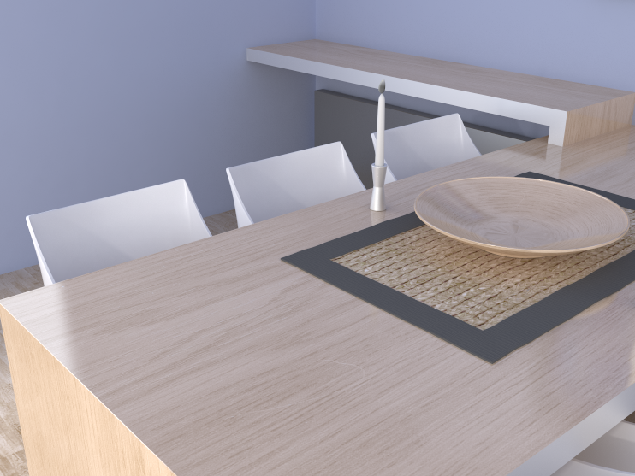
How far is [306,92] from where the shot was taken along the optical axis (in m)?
4.18

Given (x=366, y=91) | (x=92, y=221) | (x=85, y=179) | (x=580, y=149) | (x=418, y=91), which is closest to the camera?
(x=92, y=221)

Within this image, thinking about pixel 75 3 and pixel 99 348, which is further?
pixel 75 3

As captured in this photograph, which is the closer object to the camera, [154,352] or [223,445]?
[223,445]

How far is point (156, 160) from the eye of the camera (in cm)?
367

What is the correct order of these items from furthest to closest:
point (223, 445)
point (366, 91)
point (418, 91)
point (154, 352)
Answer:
point (366, 91)
point (418, 91)
point (154, 352)
point (223, 445)

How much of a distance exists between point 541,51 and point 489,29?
270mm

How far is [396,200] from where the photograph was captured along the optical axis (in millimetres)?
2109

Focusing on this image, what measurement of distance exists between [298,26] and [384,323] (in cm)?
285

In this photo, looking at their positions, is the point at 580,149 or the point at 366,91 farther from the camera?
the point at 366,91

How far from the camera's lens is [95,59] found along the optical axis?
131 inches

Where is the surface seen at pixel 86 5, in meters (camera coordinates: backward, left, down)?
(-3.22, 0.98, -0.99)

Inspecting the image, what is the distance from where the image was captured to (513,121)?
3.28 meters

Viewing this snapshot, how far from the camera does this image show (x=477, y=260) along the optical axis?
173cm

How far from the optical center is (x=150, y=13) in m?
3.43

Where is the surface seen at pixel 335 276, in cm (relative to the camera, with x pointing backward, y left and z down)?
(-165, -4, 8)

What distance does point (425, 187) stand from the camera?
87.0 inches

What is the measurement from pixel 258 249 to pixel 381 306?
1.31ft

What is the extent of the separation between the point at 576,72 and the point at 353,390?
7.17 feet

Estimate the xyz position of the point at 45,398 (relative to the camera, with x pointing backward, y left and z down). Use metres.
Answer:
(-1.46, 0.53, 0.31)

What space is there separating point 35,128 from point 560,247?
236 centimetres

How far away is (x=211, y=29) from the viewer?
144 inches

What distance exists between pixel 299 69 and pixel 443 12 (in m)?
0.70
